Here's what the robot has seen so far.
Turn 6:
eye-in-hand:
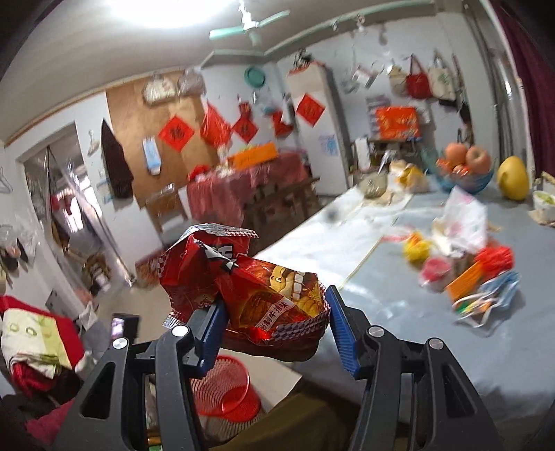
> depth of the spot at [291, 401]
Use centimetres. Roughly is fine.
25 centimeters
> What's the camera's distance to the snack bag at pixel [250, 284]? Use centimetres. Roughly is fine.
10 centimeters
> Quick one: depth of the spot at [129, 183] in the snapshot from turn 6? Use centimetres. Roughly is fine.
160 centimeters
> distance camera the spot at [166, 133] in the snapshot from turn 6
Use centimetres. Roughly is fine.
187 centimeters
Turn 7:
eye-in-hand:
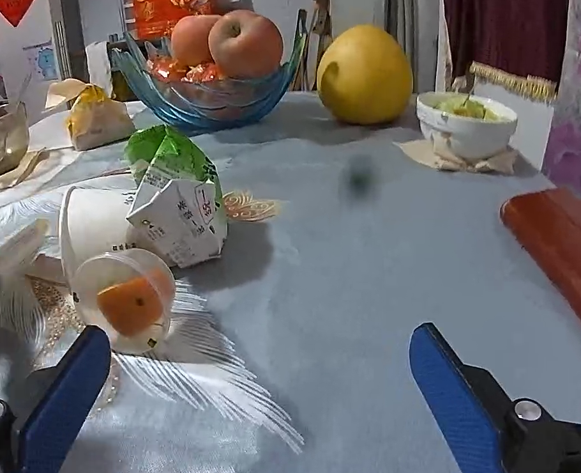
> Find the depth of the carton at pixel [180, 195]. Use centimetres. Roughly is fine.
22 centimeters
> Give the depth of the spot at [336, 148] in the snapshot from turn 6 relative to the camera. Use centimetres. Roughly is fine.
236 centimeters
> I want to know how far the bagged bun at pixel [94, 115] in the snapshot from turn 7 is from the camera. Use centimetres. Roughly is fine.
44 centimeters
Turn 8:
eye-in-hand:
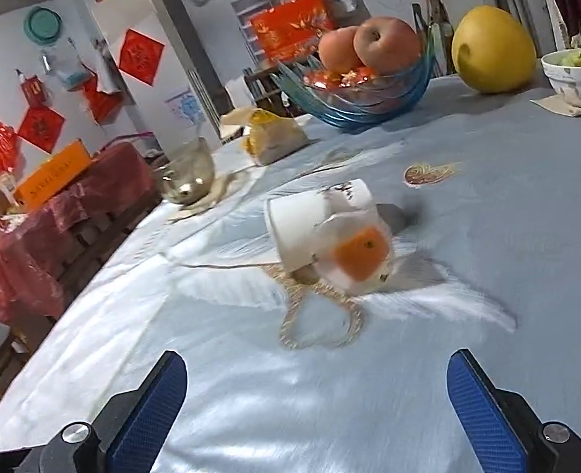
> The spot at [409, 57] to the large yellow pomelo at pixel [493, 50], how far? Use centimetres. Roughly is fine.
12 centimeters
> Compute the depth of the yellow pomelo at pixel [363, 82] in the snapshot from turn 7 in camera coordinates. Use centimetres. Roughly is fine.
43 centimeters
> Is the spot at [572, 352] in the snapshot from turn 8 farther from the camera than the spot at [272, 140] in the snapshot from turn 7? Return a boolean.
false
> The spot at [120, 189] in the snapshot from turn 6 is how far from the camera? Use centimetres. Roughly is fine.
154 centimeters
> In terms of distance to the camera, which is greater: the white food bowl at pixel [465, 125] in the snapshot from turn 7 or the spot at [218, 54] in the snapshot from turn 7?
the spot at [218, 54] in the snapshot from turn 7
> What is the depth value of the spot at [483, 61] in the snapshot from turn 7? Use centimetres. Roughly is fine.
78 centimeters
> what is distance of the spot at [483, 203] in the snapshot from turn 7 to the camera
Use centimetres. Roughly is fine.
30 centimeters
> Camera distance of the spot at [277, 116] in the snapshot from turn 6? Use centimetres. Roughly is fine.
277 centimeters
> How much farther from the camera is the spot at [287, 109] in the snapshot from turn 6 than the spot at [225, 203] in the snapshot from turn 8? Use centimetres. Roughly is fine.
210 centimeters
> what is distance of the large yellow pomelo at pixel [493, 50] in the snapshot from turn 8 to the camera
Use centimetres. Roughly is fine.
40 centimeters
